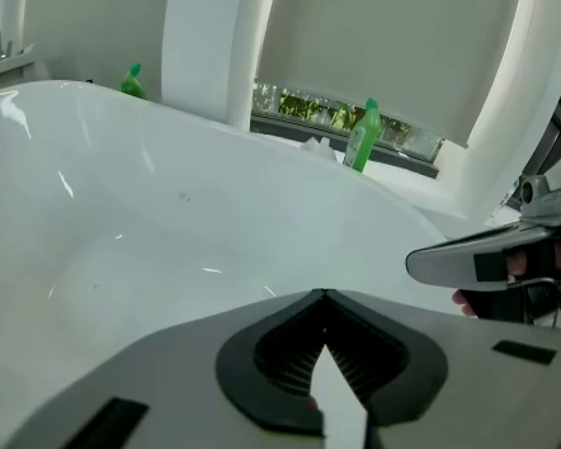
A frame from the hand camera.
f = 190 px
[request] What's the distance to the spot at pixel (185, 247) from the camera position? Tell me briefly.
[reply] The camera sees the spot at pixel (185, 247) at a depth of 22.4 in.
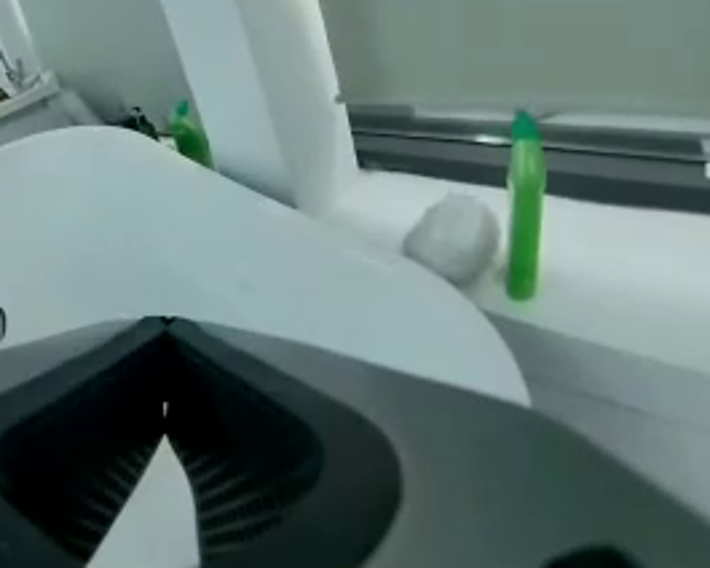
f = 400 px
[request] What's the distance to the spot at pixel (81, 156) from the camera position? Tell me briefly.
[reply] The camera sees the spot at pixel (81, 156) at a depth of 34.4 in.
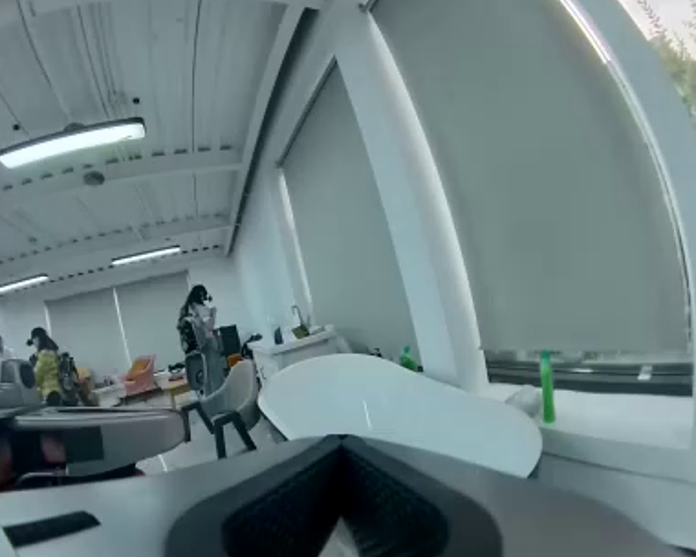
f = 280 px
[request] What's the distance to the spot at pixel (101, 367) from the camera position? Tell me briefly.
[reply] The camera sees the spot at pixel (101, 367) at a depth of 158.3 in.
